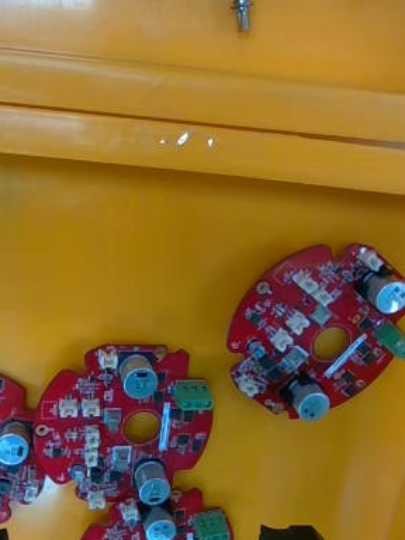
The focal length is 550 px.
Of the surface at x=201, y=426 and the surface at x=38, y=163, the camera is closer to the surface at x=38, y=163.
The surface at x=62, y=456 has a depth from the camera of 27 centimetres.
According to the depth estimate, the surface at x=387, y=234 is 27 centimetres from the camera.
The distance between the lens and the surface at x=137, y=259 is 26 centimetres.
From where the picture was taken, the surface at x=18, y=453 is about 26 centimetres away.
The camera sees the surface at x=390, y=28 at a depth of 25 centimetres.
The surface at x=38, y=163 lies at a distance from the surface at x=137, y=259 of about 6 centimetres.
